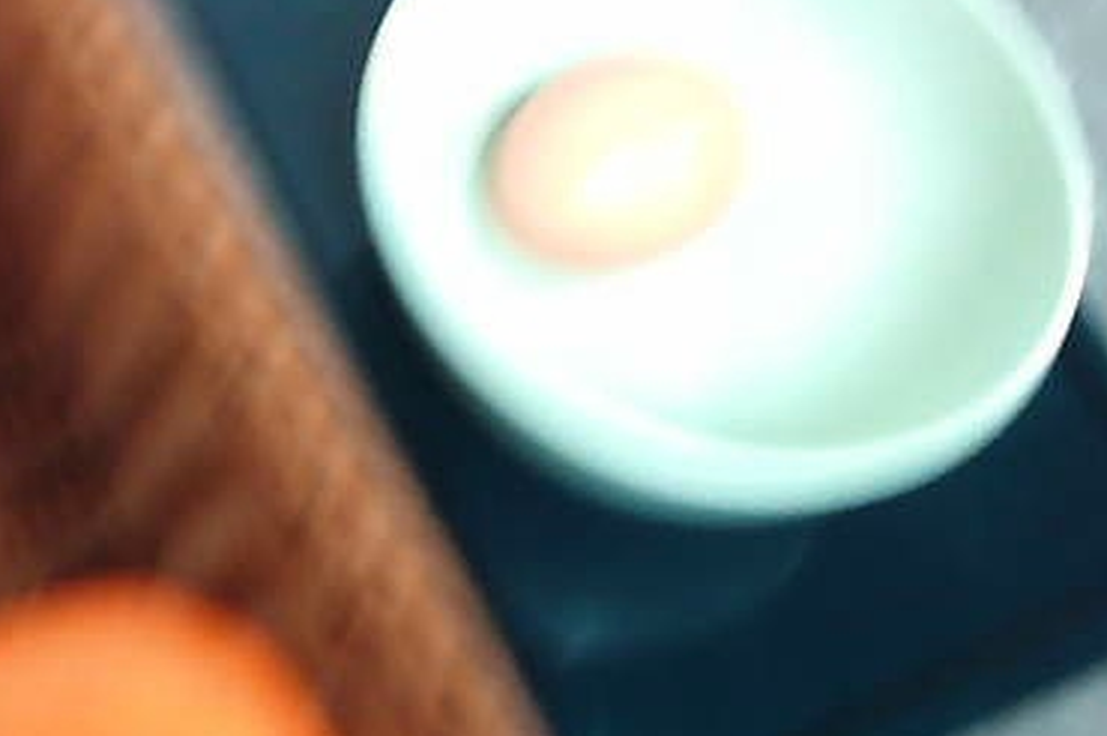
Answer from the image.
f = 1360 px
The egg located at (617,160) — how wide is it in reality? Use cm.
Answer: roughly 5.7 centimeters
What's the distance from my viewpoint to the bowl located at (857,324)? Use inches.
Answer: roughly 11.8 inches
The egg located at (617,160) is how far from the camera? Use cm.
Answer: roughly 28.8 centimeters
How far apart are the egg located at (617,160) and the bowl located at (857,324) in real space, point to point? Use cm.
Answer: roughly 6.4 centimeters
